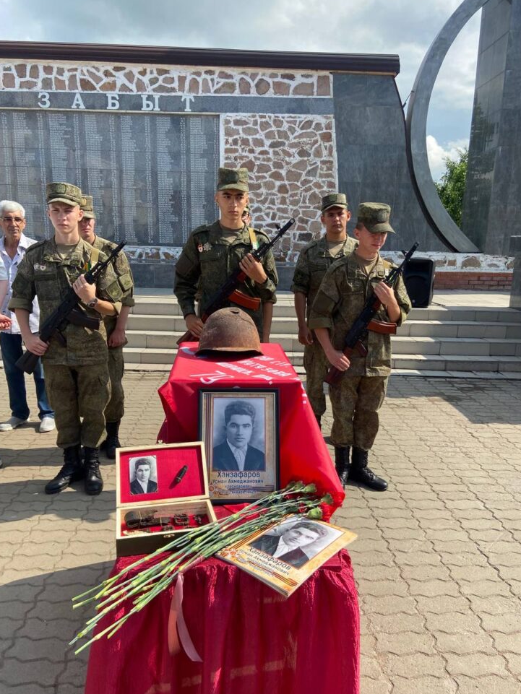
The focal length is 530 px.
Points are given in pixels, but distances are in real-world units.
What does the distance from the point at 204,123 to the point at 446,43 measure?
4.38m

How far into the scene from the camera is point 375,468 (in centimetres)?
412

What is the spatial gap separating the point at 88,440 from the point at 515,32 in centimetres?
1031

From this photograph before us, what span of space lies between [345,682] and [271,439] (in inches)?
32.5

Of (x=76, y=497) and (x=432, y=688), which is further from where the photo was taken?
(x=76, y=497)

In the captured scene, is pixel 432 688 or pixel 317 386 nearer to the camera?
pixel 432 688

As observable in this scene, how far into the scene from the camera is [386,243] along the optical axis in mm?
9576

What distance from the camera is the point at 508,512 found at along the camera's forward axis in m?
3.50

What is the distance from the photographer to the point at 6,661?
7.16ft

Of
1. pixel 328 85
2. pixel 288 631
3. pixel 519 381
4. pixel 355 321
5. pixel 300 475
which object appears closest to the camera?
pixel 288 631

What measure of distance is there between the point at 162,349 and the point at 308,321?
4.09 meters

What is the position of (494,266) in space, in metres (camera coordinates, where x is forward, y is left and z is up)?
(10.14, -4.46, 1.54)

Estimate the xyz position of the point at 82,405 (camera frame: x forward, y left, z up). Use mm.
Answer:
(3527, 1187, -389)

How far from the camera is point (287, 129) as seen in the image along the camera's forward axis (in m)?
9.10

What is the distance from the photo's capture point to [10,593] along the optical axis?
259 cm

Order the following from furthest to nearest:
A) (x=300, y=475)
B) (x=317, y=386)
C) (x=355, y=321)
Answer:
(x=317, y=386) > (x=355, y=321) > (x=300, y=475)

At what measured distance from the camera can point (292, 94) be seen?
9045 mm

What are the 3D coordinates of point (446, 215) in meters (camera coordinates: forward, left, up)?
(9.50, -3.32, 2.34)

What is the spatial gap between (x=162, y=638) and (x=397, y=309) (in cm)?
241

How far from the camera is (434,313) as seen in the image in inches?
312

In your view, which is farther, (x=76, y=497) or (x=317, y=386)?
(x=317, y=386)

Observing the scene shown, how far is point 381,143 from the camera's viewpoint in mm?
9265

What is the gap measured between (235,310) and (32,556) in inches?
70.6
